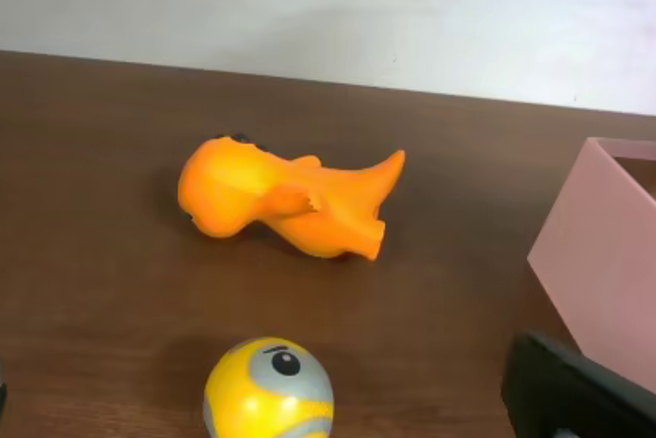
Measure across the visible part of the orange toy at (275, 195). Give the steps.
Actual size ≈ 13.0 cm
Endpoints: (178, 187), (380, 205)
Apparent size = √((380 - 178)² + (205 - 187)²) = 203 px
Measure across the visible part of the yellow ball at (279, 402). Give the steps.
Actual size ≈ 5.5 cm
Endpoints: (204, 402), (332, 402)
Apparent size = 332 - 204 = 128 px
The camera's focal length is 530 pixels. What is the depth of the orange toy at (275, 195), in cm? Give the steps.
Depth = focal length × actual size / apparent size = 530 × 13.0 / 203 = 33.9 cm
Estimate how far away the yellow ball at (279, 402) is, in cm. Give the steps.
Depth = focal length × actual size / apparent size = 530 × 5.5 / 128 = 22.8 cm
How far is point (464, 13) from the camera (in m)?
0.575
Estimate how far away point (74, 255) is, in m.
0.344
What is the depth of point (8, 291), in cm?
31.3
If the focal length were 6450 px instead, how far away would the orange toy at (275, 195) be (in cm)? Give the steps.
Depth = focal length × actual size / apparent size = 6450 × 13.0 / 203 = 413.1 cm
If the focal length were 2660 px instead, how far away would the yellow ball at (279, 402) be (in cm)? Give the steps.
Depth = focal length × actual size / apparent size = 2660 × 5.5 / 128 = 114.3 cm
